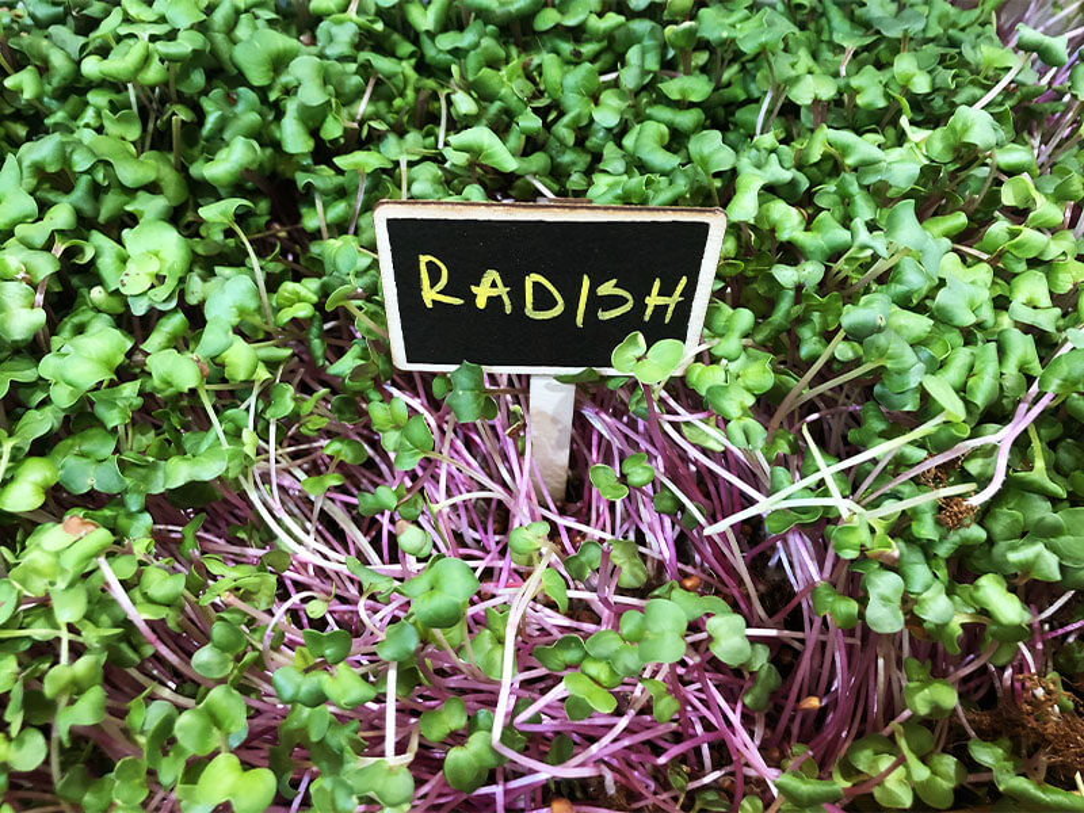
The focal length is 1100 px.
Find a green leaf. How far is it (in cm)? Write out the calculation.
Pixel: (484, 148)
Opposite edges: (453, 133), (516, 165)
Apparent span = √((516 − 453)² + (165 − 133)²) = 71 px
True span ≈ 1.5 cm
Distance from the camera = focal length × true span / apparent span = 1100 × 1.5 / 71 = 23.2 cm
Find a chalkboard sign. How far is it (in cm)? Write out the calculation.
Pixel: (539, 282)
Opposite edges: (385, 290), (713, 271)
Apparent span = √((713 − 385)² + (290 − 271)²) = 329 px
True span ≈ 6.0 cm
Distance from the camera = focal length × true span / apparent span = 1100 × 6.0 / 329 = 20.1 cm
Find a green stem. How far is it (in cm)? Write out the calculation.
Pixel: (804, 382)
Opposite edges: (768, 435), (843, 332)
Apparent span = √((843 − 768)² + (435 − 332)²) = 127 px
True span ≈ 2.5 cm
Distance from the camera = focal length × true span / apparent span = 1100 × 2.5 / 127 = 21.7 cm
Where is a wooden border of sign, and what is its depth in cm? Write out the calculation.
Pixel: (538, 214)
Opposite edges: (381, 266), (720, 247)
Apparent span = √((720 − 381)² + (266 − 247)²) = 340 px
True span ≈ 5.9 cm
Distance from the camera = focal length × true span / apparent span = 1100 × 5.9 / 340 = 19.1 cm
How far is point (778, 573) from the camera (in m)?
0.236
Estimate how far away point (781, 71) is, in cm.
23.8
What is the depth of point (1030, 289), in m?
0.215
